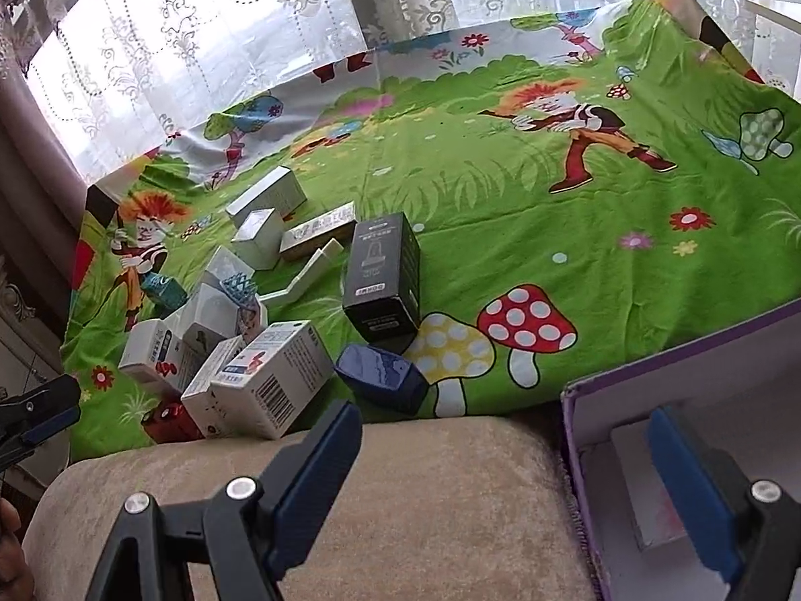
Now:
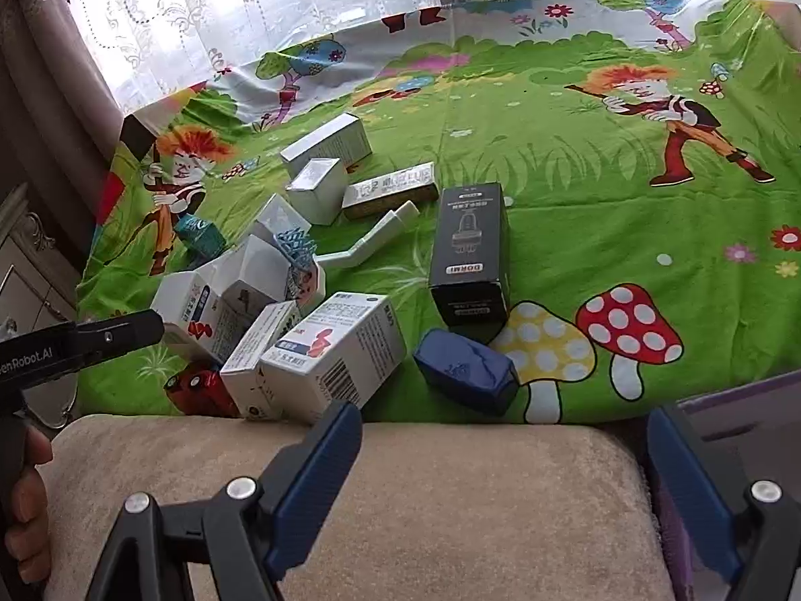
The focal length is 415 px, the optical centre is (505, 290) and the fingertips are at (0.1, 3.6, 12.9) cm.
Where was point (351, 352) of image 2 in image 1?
[281, 369]
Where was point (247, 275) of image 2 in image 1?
[201, 318]
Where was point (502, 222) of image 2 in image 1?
[405, 245]
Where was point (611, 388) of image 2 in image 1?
[509, 379]
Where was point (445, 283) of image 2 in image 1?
[354, 303]
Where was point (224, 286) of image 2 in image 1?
[184, 330]
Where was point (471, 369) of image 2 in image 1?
[381, 374]
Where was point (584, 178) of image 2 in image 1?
[489, 196]
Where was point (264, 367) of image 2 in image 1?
[214, 389]
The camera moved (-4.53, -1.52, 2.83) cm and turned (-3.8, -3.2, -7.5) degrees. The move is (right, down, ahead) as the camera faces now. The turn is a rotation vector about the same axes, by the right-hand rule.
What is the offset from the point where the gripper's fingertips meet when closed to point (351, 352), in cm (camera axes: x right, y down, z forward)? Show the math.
Same point in image 1: (281, 369)
Lens distortion: too large to triangulate
Estimated depth ≈ 18.7 cm
Right of the camera ≈ -7.4 cm
Down from the camera ≈ 3.0 cm
Offset = (right, down, depth) - fingertips = (-7.4, 3.0, 18.7) - (0.1, 3.6, 12.9) = (-7.5, -0.6, 5.8) cm
Between the fingers? no
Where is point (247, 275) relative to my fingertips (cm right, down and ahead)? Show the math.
Same point in image 1: (201, 318)
Lens distortion: significant, but it mostly cancels in the depth
Corrected for the turn = (201, 318) rotated by (3.8, 3.2, 7.5) degrees = (236, 253)
Parallax in y = 253 - 275 = -22 px
Pixels from centre = 253 - 290 = -37 px
Depth = (focal length × move down - pixels from centre × move ahead) / parallax = (415 × (-1.52) - (-37) × 2.83) / (-22) = (-630.8 - (-104.71)) / (-22) = -526.09 / (-22) = 23.9 cm
Right of the camera ≈ -17.4 cm
Down from the camera ≈ -1.0 cm
Offset = (right, down, depth) - fingertips = (-17.4, -1.0, 23.9) - (0.1, 3.6, 12.9) = (-17.5, -4.6, 11.0) cm
Between the fingers? no
